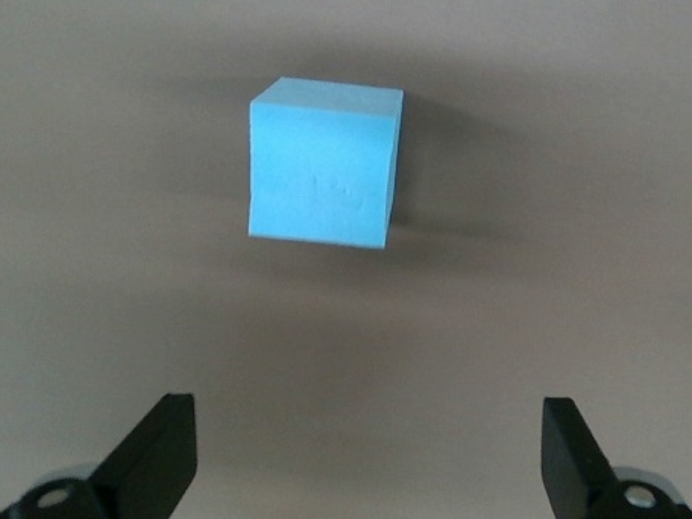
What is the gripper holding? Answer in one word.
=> Nothing
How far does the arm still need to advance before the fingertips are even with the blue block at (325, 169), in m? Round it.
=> 0.05 m
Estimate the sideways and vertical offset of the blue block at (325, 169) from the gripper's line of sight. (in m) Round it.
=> Left by 0.02 m, up by 0.06 m
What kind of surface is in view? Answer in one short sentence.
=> It is a plain, smooth, grayish-beige surface.
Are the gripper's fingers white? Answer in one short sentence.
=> No, the gripper's fingers are black.
